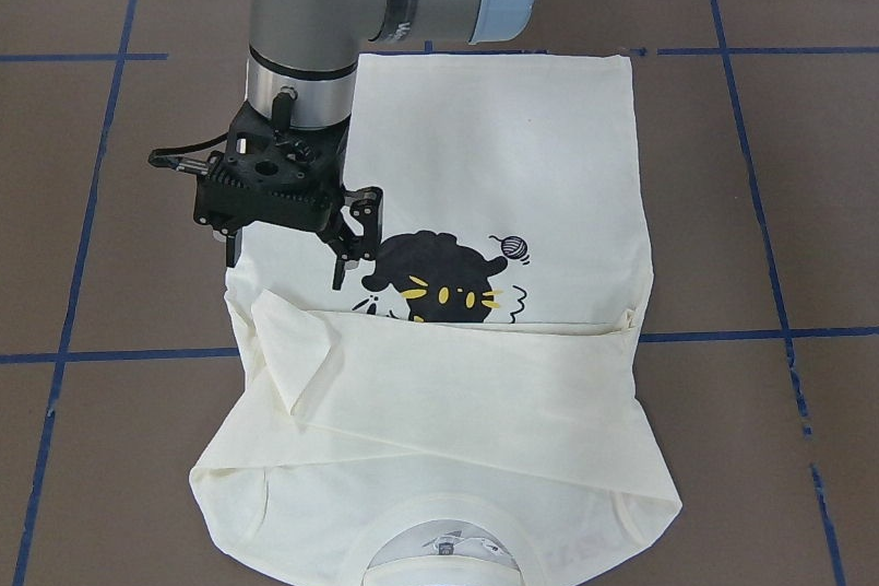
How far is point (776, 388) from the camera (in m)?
0.829
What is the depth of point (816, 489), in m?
0.784
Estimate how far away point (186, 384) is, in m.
0.805
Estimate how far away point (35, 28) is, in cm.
98.2
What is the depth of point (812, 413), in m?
0.816
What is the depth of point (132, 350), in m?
0.815
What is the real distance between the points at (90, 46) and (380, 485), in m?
0.680
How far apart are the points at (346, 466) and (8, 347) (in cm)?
39.2
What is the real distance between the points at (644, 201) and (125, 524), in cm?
66.4
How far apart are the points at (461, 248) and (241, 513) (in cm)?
36.2
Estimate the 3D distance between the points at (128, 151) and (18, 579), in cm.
47.7
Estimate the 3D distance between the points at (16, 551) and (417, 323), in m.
0.445
